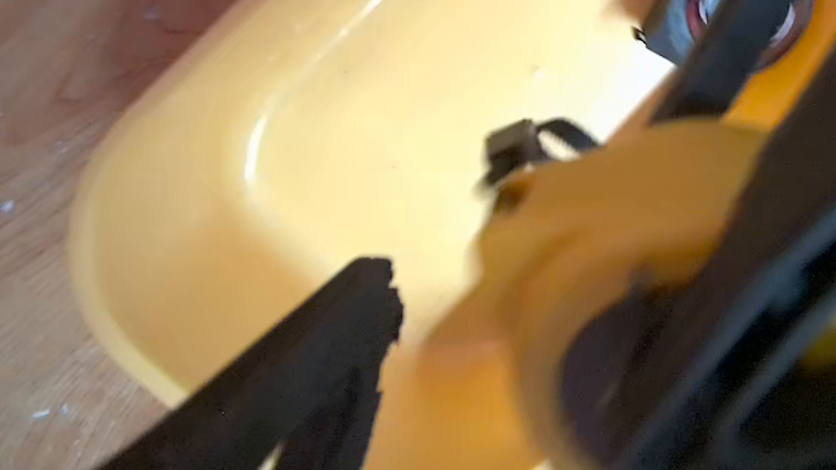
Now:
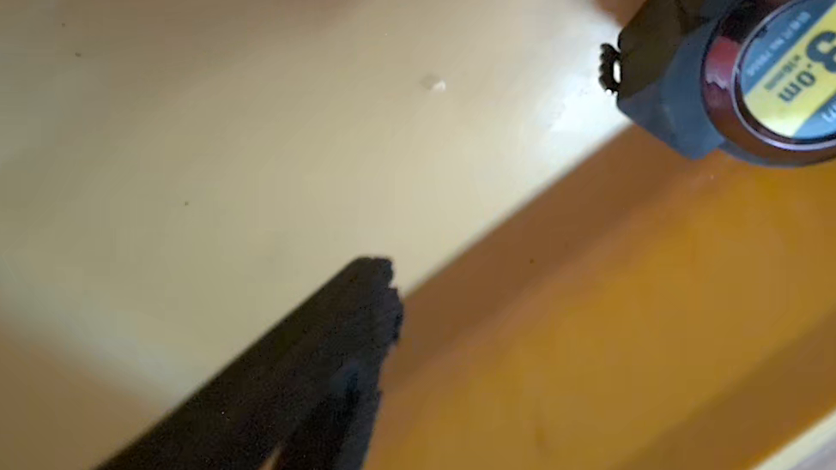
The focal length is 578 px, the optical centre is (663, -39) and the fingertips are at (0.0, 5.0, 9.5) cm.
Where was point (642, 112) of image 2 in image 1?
[659, 44]
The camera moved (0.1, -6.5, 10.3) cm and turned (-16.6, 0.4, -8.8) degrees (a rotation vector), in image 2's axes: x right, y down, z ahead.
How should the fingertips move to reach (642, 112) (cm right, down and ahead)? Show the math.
In image 1: (659, 44)
Lens distortion: small
Corrected for the turn = (659, 44) rotated by (16.6, -0.4, 8.8) degrees = (655, -126)
Parallax in y = -126 - 112 = -238 px
Pixels from centre = -126 - (-39) = -87 px
Depth = (focal length × move down - pixels from centre × move ahead) / parallax = (578 × (-6.5) - (-87) × 10.3) / (-238) = (-3757 - (-896.1)) / (-238) = -2860.9 / (-238) = 12.0 cm
Right of the camera ≈ -0.4 cm
Down from the camera ≈ 2.9 cm
Offset = (right, down, depth) - fingertips = (-0.4, 2.9, 12.0) - (0.0, 5.0, 9.5) = (-0.4, -2.1, 2.5) cm
Is that point where the fingertips would close? no
